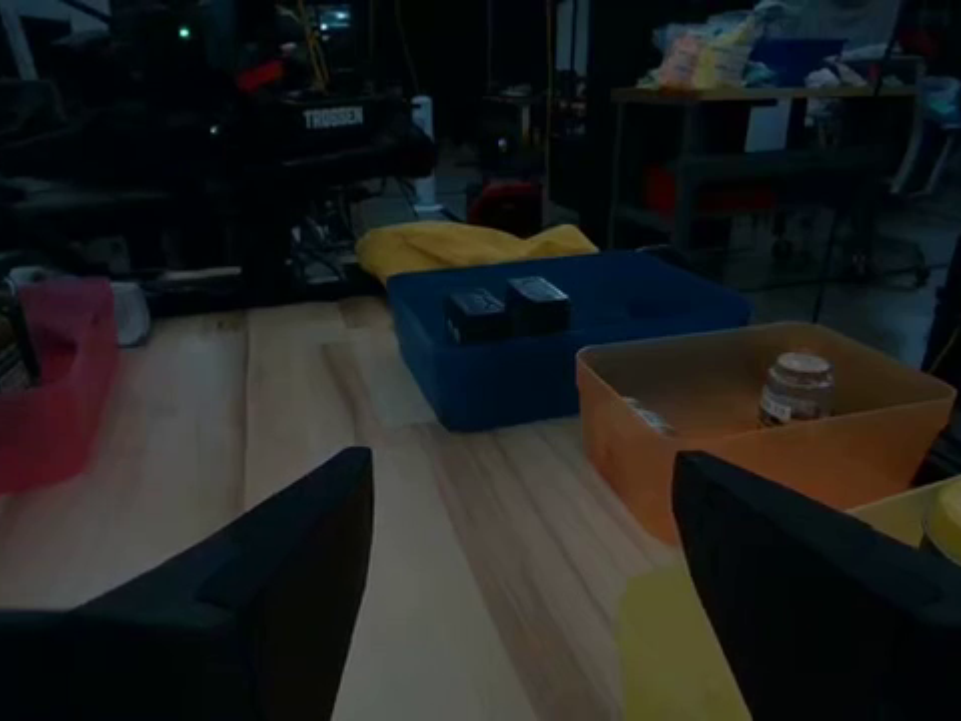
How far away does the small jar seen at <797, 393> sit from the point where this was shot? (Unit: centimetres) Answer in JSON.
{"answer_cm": 40.4}
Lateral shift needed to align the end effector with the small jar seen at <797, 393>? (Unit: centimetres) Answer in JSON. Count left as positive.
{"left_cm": -19.4}
